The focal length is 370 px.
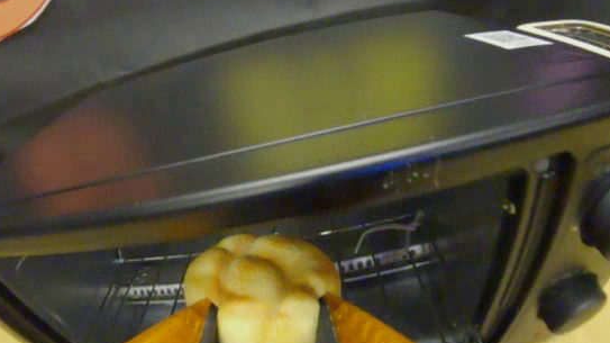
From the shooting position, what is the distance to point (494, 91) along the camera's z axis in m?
0.10

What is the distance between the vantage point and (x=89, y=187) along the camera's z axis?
0.10 m

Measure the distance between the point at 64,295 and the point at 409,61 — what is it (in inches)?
9.18

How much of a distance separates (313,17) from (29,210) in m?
0.44

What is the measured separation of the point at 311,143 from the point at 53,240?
0.280 ft

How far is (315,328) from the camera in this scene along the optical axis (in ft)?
0.40

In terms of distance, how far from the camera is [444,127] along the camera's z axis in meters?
0.09

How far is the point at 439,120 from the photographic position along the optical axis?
9.2cm

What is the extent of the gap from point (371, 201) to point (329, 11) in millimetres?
436

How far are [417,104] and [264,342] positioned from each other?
10.4cm

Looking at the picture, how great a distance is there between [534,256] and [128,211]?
0.14 m

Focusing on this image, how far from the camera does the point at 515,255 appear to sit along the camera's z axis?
0.397ft

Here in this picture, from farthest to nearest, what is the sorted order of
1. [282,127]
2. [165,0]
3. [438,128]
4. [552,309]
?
[165,0] > [552,309] > [282,127] > [438,128]

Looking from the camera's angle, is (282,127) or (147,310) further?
(147,310)

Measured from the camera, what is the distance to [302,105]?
0.12 metres

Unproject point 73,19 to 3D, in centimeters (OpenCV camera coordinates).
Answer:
(-33.0, -25.6, 41.3)

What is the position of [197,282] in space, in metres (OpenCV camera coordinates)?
(-0.044, 0.053, 0.142)

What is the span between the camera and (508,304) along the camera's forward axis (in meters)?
0.14

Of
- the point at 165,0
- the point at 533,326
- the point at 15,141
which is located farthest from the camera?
the point at 15,141

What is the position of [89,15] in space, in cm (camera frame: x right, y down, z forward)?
(-30.2, -25.9, 41.5)

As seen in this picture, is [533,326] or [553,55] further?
[533,326]

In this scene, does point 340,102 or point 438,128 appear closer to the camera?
point 438,128

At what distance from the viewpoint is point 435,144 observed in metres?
0.08
